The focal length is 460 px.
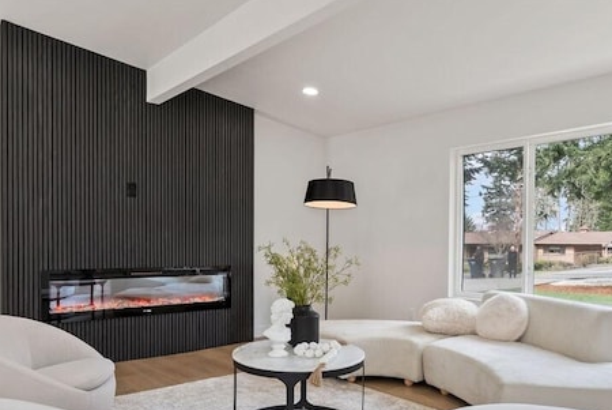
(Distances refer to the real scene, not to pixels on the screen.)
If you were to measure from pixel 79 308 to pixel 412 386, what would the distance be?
120 inches

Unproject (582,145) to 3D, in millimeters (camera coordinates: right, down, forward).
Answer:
(2549, -546, 4279)

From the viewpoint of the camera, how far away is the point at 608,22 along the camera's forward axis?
10.4 feet

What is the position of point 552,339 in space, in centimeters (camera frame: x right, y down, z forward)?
(186, 101, 339)

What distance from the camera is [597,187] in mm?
4165

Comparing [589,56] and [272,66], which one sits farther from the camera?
[272,66]

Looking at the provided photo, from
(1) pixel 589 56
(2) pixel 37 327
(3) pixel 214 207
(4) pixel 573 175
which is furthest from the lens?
(3) pixel 214 207

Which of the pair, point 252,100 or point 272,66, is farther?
point 252,100

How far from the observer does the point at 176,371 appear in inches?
160

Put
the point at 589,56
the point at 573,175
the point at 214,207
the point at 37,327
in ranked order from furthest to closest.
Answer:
the point at 214,207 > the point at 573,175 > the point at 589,56 > the point at 37,327

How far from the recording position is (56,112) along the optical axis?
4.20 m

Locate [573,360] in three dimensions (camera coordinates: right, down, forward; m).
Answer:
(1.85, 1.08, 3.11)

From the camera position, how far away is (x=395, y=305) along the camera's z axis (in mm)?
5537

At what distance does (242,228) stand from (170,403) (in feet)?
8.22

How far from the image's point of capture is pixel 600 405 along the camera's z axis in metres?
2.57

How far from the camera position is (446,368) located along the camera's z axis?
3390 millimetres

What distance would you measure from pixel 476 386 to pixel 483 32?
250cm

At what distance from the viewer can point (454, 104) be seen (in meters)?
4.96

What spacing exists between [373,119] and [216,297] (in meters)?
2.77

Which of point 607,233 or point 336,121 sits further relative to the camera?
point 336,121

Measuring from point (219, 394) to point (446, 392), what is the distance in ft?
5.70

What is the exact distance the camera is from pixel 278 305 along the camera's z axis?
2.75 meters

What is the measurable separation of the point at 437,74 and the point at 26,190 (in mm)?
3699
